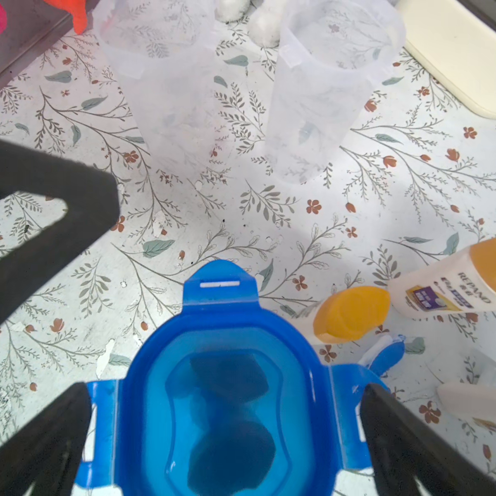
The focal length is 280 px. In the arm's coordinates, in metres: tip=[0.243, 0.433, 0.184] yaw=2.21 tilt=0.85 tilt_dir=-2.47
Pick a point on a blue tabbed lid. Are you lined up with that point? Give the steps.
Blue tabbed lid: pixel (219, 309)
Spot straight below the gripper: (229, 396)
Offset right in the image ≈ -0.005 m
Offset up in the image ≈ 0.031 m
Image right, in the arm's axes = (cos(yaw), sin(yaw)) = (cos(2.21), sin(2.21)) = (-0.597, 0.803)
Image up, in the arm's axes = (-sin(yaw), cos(yaw)) = (-0.803, -0.597)
Move = offset right × image right + offset up × image up = -0.005 × (-0.597, 0.803) + 0.031 × (-0.803, -0.597) = (-0.022, -0.023) m
Target = tip + move = (0.243, 0.433) + (-0.022, -0.023) = (0.221, 0.410) m
Length of the move = √((-0.022)² + (-0.023)²) = 0.032 m
Lined up (within 0.02 m)? 0.032 ≥ 0.02, so no
